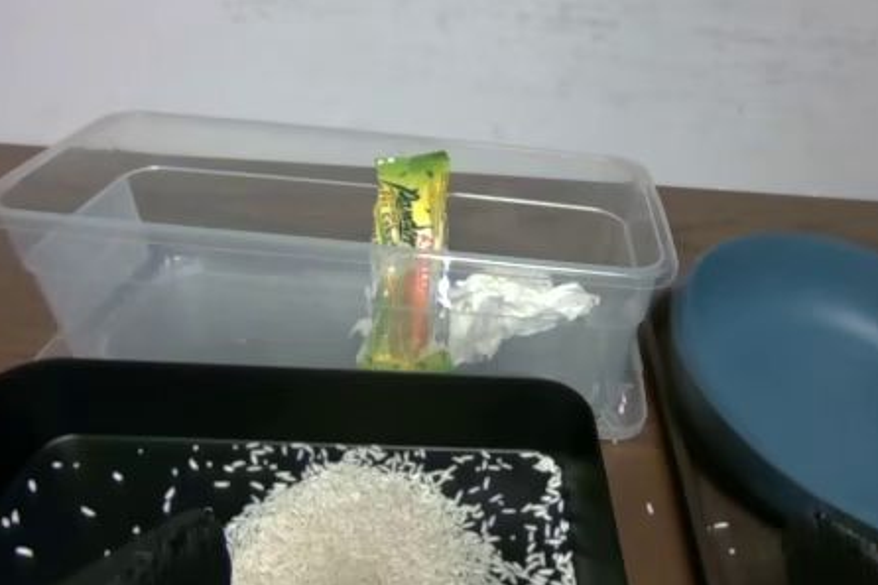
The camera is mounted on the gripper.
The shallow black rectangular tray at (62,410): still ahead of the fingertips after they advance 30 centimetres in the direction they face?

no

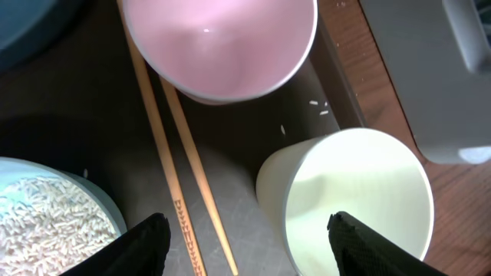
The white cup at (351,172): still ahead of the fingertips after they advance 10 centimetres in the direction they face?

no

